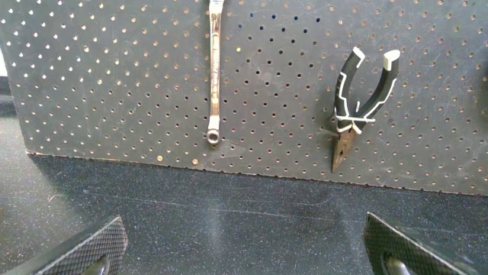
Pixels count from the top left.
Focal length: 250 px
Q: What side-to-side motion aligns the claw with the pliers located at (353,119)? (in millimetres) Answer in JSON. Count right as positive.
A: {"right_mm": 119}
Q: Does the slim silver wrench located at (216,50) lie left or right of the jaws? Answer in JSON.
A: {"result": "left"}
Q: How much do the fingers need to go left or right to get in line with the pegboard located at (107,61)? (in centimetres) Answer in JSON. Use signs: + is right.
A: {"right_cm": -18.6}
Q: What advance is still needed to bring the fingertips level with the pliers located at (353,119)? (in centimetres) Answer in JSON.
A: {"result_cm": 20.1}
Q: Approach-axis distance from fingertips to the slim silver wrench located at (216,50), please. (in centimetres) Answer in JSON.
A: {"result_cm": 23.7}
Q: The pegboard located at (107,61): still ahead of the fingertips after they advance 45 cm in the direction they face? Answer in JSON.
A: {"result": false}
